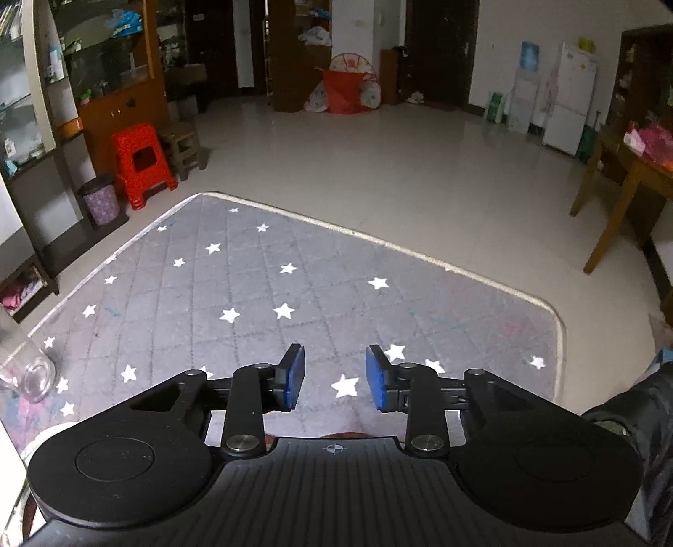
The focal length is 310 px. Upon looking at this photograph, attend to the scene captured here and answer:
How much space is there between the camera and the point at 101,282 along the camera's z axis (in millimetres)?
399

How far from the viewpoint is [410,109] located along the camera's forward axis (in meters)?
3.576

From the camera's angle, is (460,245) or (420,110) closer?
(460,245)

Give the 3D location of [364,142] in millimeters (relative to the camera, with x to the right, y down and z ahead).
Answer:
(260, -1180, 2595)

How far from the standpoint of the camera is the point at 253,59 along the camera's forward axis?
3532mm

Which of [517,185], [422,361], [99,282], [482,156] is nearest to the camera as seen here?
[422,361]

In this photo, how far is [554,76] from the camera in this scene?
247.5 cm

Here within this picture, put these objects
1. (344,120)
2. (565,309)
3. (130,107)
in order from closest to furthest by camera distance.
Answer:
(565,309) < (130,107) < (344,120)

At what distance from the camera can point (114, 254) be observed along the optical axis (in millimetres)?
447

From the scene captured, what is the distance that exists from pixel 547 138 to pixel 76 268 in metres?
4.701

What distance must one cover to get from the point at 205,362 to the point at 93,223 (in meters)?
1.920

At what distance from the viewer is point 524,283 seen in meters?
1.351

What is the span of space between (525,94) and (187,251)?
4.223 metres

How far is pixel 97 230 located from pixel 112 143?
669 mm

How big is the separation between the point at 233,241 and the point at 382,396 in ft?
1.396

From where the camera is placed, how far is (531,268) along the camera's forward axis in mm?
1430

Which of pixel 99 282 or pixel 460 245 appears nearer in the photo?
pixel 99 282

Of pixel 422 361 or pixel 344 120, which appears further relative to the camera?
pixel 344 120

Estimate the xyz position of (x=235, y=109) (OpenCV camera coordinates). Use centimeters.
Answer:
(-132.9, -223.4, 363.4)

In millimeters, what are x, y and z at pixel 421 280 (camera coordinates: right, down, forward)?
(117, 5, 412)

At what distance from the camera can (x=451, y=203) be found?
1.874 meters

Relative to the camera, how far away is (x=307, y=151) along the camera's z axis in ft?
8.011

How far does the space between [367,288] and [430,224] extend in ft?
4.638
